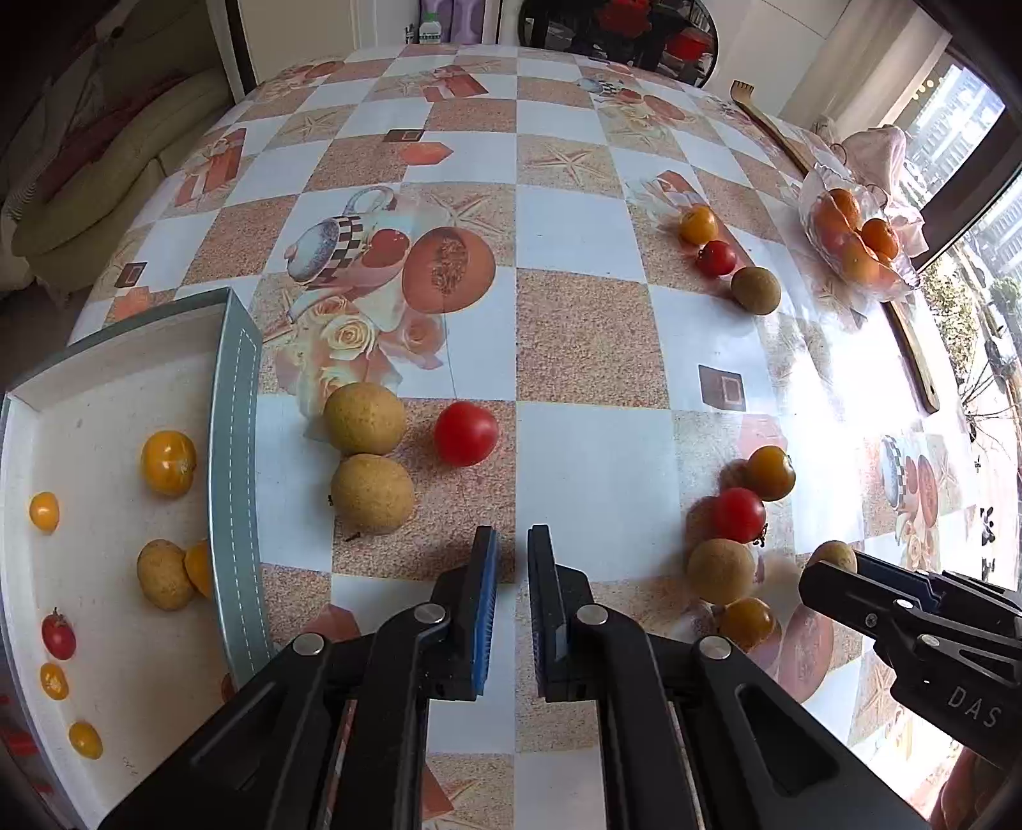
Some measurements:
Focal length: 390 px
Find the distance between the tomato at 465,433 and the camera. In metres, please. ~0.123 m
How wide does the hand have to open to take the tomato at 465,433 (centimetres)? ~2.1 cm
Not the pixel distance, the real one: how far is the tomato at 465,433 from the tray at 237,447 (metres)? ~0.081 m
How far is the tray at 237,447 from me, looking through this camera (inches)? ~4.4 in
